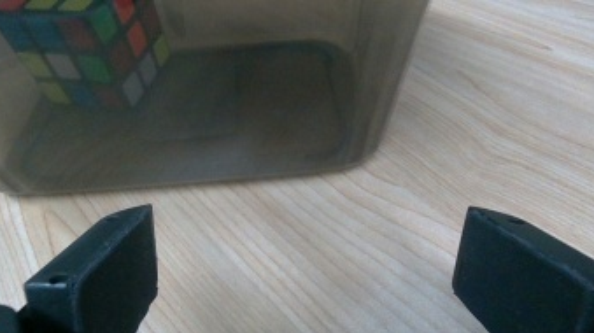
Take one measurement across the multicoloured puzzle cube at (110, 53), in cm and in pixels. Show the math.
Real span ≈ 4.6 cm
Opposite edges: (16, 53), (169, 53)
Span in the image = 169 − 16 = 153 px
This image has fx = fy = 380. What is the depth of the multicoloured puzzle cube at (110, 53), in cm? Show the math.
Distance = focal length × real span / span in the image = 380 × 4.6 / 153 = 11.4 cm
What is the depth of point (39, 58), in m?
0.118
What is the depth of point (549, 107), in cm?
19.8
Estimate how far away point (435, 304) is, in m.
0.138
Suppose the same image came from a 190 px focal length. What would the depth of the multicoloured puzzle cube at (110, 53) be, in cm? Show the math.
Distance = focal length × real span / span in the image = 190 × 4.6 / 153 = 5.7 cm
